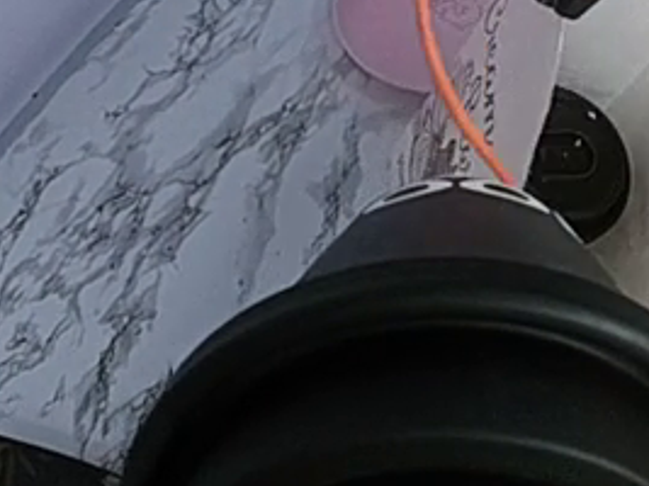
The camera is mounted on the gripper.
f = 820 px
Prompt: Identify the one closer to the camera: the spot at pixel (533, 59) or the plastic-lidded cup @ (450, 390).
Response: The nearer to the camera, of the spot at pixel (533, 59) and the plastic-lidded cup @ (450, 390), is the plastic-lidded cup @ (450, 390).

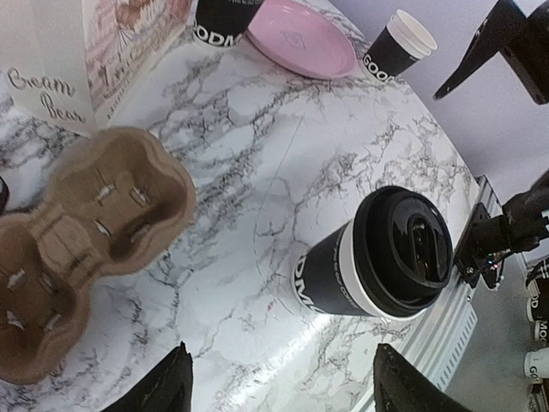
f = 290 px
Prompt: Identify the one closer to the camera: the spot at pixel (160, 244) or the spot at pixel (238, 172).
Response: The nearer to the camera, of the spot at pixel (160, 244) and the spot at pixel (238, 172), is the spot at pixel (160, 244).

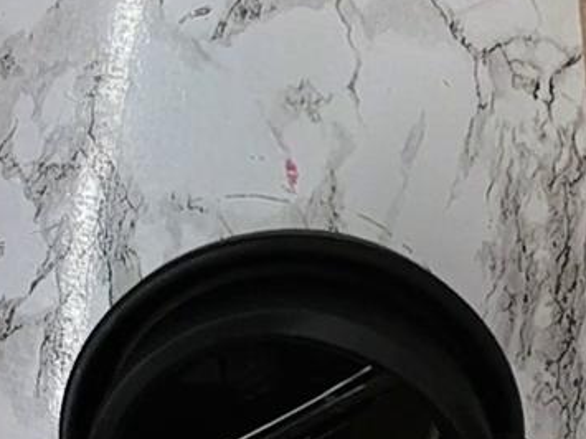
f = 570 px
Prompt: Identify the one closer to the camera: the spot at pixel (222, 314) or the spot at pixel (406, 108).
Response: The nearer to the camera, of the spot at pixel (222, 314) and the spot at pixel (406, 108), is the spot at pixel (222, 314).

